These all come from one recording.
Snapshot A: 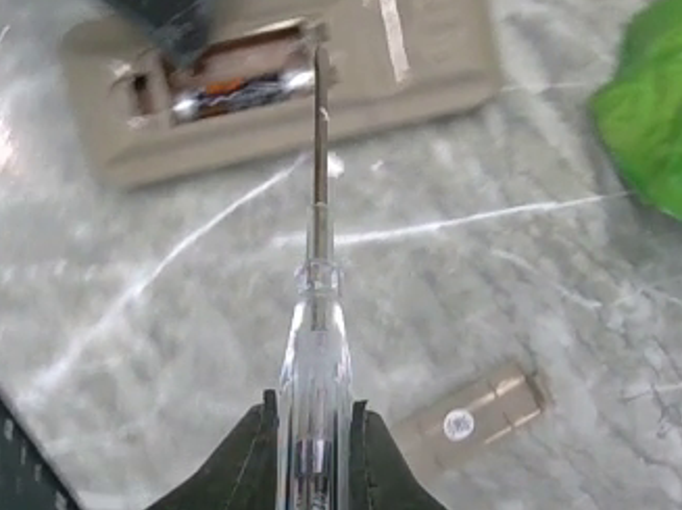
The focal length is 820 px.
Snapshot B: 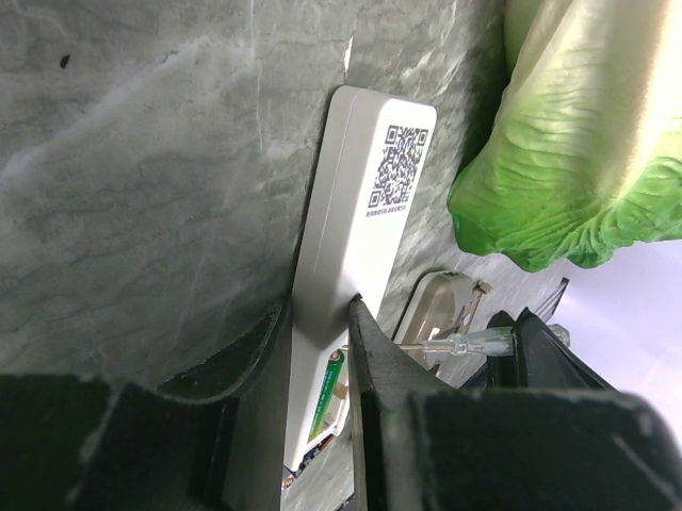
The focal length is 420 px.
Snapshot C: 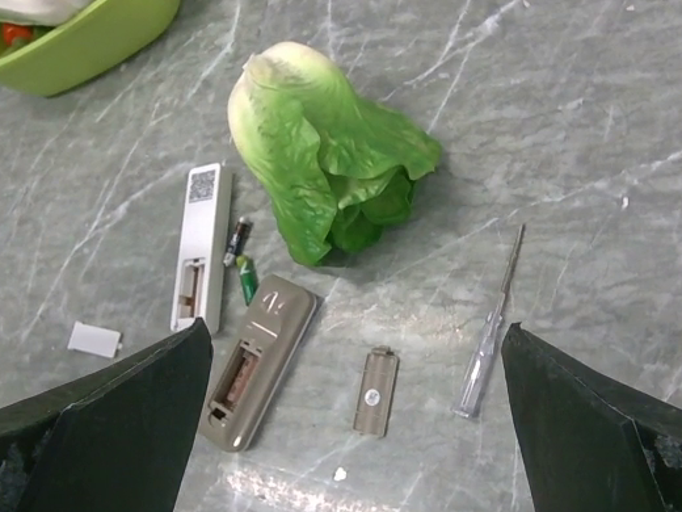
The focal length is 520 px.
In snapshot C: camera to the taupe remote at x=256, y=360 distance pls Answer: 38.6 centimetres
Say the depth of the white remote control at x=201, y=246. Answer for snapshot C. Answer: 44.0 centimetres
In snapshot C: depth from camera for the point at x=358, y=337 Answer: 37.7 centimetres
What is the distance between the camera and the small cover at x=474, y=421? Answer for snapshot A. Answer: 29.1 centimetres
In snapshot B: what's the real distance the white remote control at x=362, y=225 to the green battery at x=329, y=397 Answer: 8.1 centimetres
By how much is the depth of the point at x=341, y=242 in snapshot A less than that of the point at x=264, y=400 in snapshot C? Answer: 9.9 centimetres
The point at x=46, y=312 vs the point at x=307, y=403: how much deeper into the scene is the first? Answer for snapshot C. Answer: 15.0 centimetres
